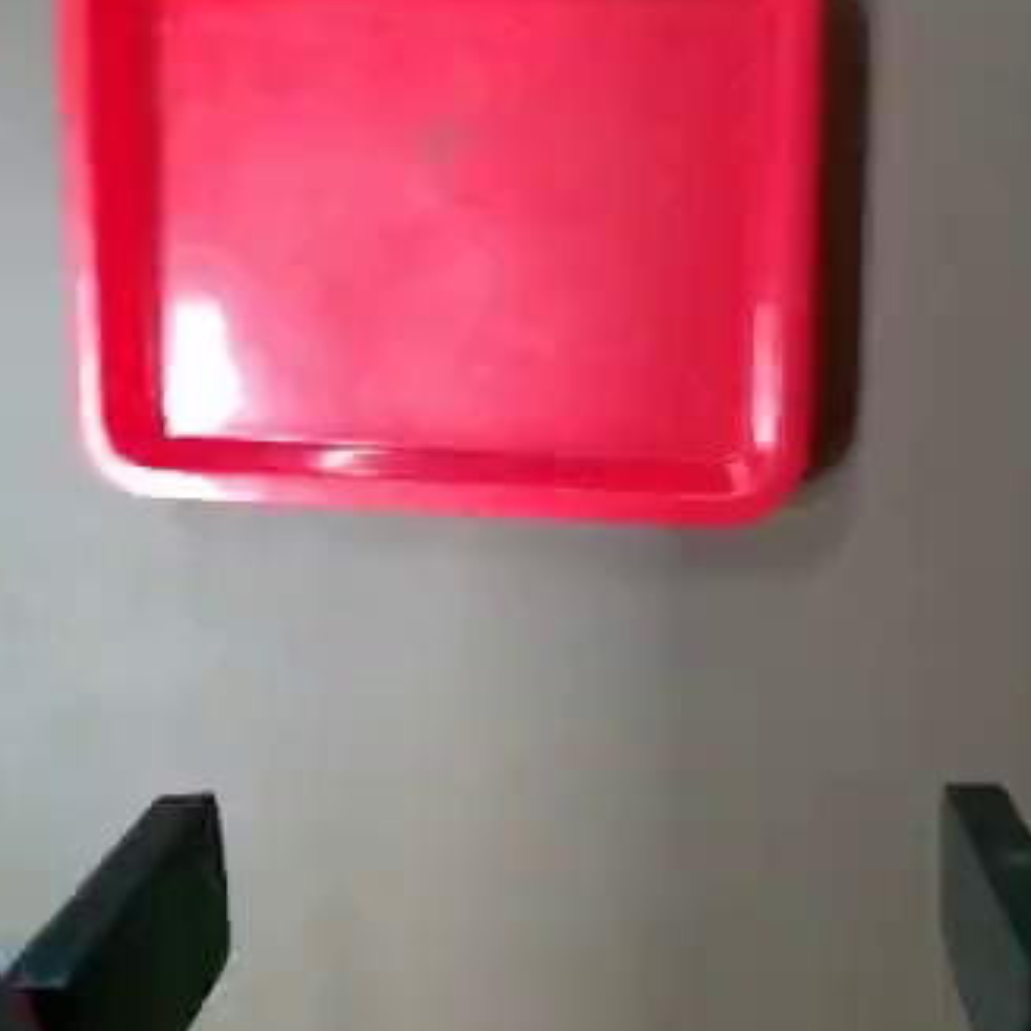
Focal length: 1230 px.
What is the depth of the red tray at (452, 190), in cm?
54.8
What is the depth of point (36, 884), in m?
0.627
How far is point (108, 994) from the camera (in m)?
0.110
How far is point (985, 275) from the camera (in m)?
0.521
